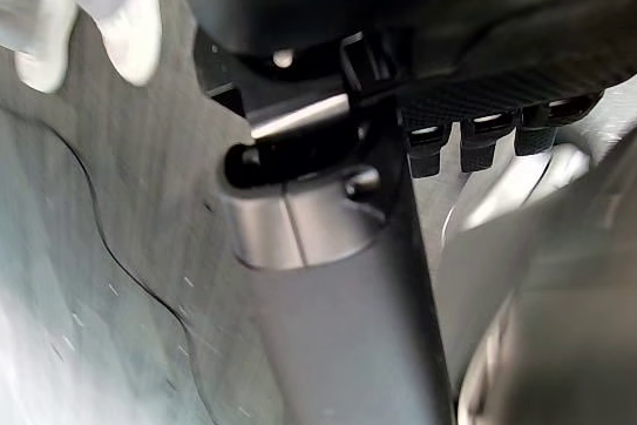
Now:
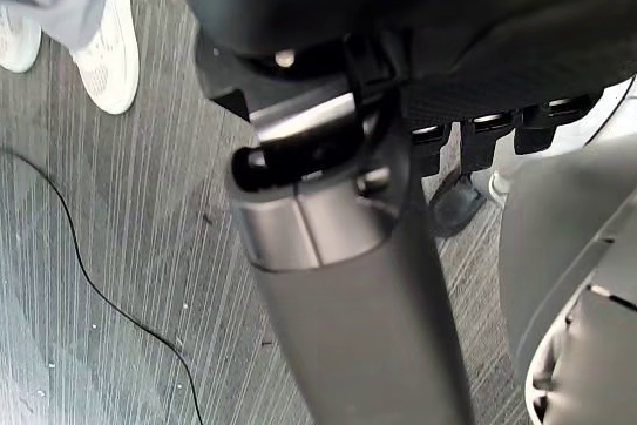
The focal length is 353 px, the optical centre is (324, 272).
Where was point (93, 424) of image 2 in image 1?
[110, 373]
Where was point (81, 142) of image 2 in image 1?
[102, 122]
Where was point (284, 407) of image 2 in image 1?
[268, 380]
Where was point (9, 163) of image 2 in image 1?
[41, 133]
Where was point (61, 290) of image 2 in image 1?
[85, 253]
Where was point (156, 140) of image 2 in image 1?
[165, 128]
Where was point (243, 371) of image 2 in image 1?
[236, 345]
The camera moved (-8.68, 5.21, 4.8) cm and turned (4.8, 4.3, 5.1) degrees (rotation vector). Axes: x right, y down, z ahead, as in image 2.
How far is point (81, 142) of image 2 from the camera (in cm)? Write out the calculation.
In image 1: (102, 122)
Lens distortion: small
With the camera's turn undone = (102, 122) rotated by (-4.8, -4.3, -5.1) degrees = (59, 171)
Disparity in y = 171 - 142 = 29 px
Pixels from centre = 171 - 272 = -101 px
Depth = (focal length * move down - pixels from centre * move ahead) / disparity = (353 * 5.21 - (-101) * 4.8) / 29 = (1839.13 - (-484.8)) / 29 = 2323.93 / 29 = 80.1 cm
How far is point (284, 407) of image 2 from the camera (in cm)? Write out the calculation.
In image 1: (268, 380)
Lens distortion: small
With the camera's turn undone = (268, 380) rotated by (-4.8, -4.3, -5.1) degrees = (250, 421)
Disparity in x = 250 - 284 = -34 px
Pixels from centre = 250 - 324 = -74 px
Depth = (focal length * move right - pixels from centre * move ahead) / disparity = (353 * (-8.68) - (-74) * 4.8) / (-34) = (-3064.04 - (-355.2)) / (-34) = -2708.84 / (-34) = 79.7 cm
